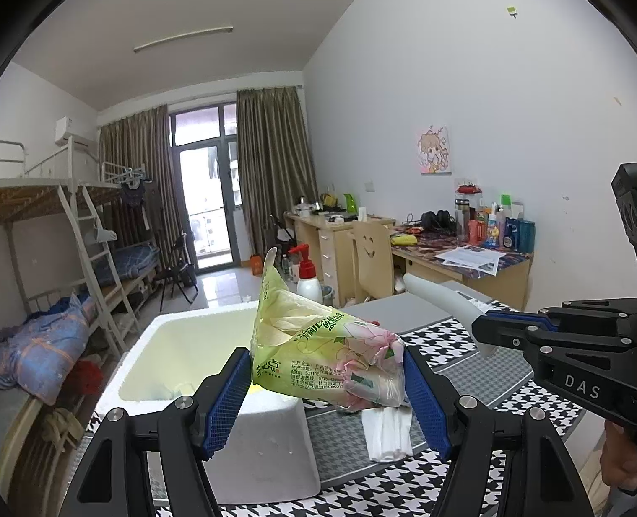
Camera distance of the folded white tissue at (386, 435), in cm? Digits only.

24.0

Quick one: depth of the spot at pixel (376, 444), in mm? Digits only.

232

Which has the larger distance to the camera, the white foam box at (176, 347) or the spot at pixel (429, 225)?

spot at pixel (429, 225)

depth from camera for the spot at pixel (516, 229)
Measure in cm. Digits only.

95.6

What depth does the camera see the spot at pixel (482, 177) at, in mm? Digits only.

1153

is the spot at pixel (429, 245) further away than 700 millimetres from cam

Yes

